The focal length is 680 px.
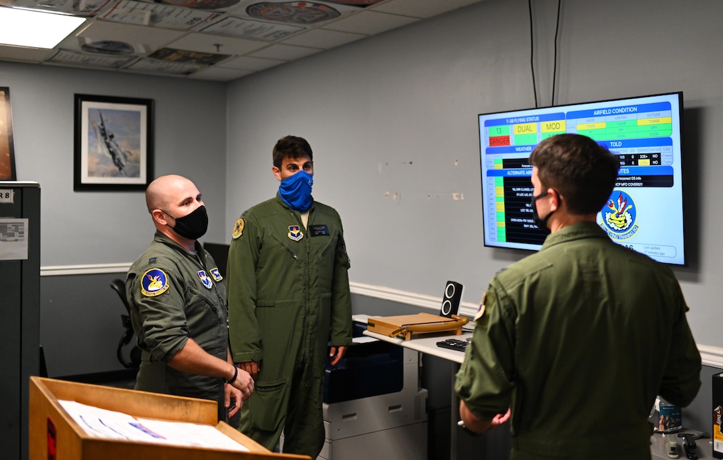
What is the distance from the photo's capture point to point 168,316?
203 cm

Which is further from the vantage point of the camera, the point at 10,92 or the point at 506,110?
the point at 10,92

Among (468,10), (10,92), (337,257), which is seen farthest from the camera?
(10,92)

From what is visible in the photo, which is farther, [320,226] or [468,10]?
[468,10]

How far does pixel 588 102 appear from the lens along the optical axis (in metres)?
2.87

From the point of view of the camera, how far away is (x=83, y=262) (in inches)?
223

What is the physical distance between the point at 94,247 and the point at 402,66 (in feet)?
10.4

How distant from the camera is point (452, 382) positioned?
3.22 metres

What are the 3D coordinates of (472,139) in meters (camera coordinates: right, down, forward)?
(0.60, -0.49, 3.65)

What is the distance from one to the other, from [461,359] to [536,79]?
146 centimetres

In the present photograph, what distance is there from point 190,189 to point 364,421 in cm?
163

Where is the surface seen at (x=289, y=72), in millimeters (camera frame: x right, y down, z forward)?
(-565, -1232, 5312)

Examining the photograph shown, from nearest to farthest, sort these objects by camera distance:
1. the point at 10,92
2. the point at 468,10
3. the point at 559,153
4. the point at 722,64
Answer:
the point at 559,153
the point at 722,64
the point at 468,10
the point at 10,92

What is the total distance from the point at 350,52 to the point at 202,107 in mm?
2115

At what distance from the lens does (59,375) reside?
18.2 ft

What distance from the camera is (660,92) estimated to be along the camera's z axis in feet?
9.14

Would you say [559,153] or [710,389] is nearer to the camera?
[559,153]

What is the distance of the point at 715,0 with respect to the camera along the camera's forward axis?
259 cm

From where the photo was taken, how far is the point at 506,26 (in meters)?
3.46

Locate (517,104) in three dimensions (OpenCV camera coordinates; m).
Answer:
(0.78, -0.63, 3.40)

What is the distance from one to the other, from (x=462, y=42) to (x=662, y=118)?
138 centimetres

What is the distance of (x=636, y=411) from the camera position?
1504 millimetres

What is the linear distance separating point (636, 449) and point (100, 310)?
16.6 feet
